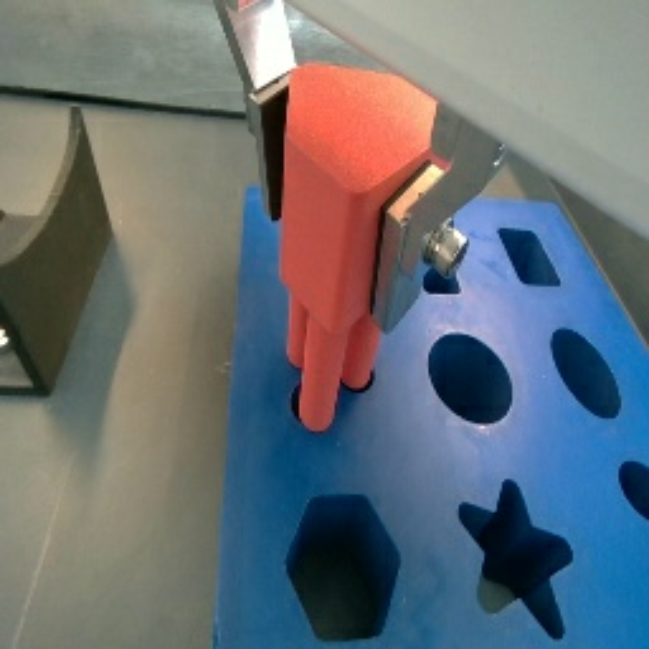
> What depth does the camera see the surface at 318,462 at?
0.168 metres
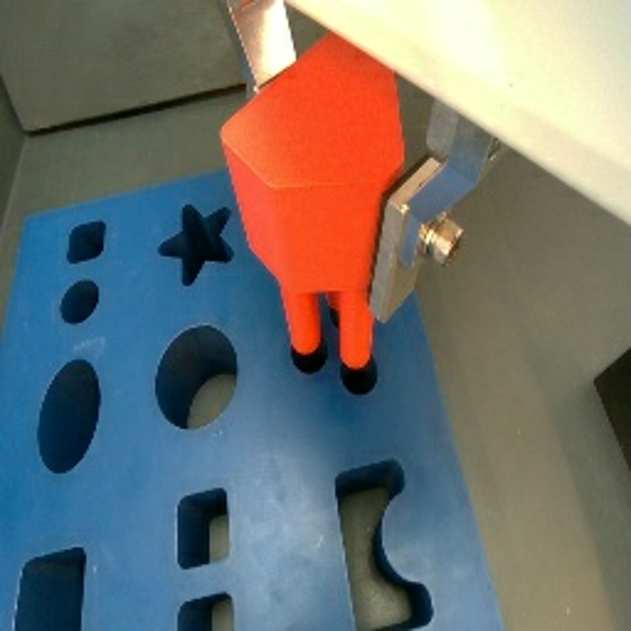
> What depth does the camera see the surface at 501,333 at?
0.250 metres
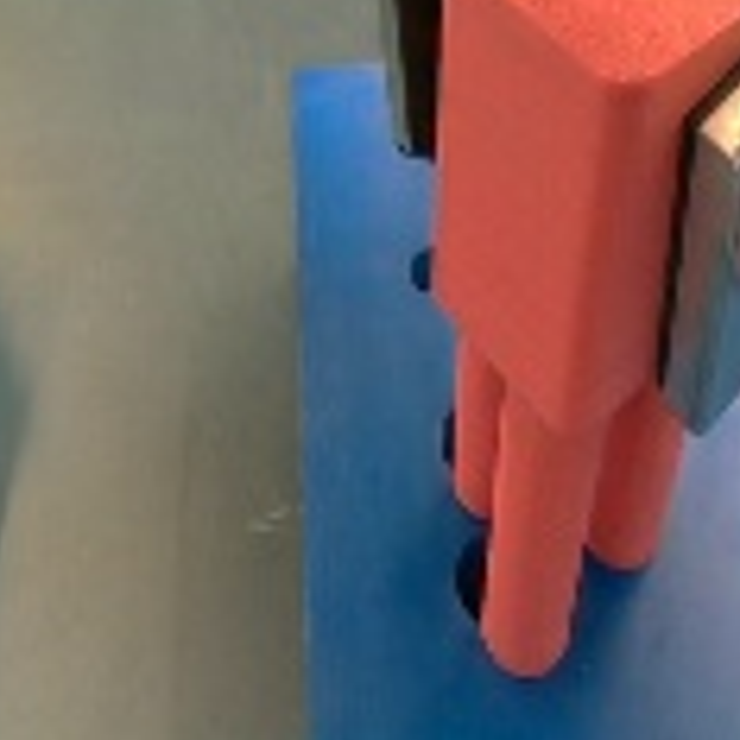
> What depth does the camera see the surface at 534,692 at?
0.170 metres
